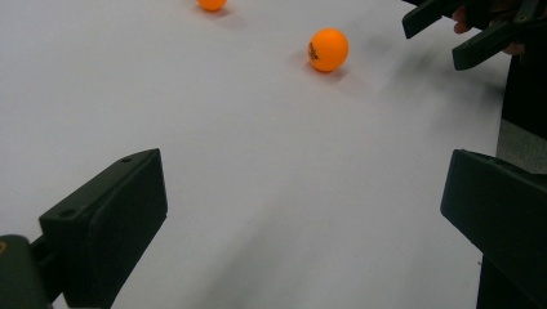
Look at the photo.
From the image, the width of the orange ball near x=329, y=45 is estimated at 37 millimetres.
From the viewpoint of this photo, the orange ball near x=329, y=45 is 262 millimetres away.
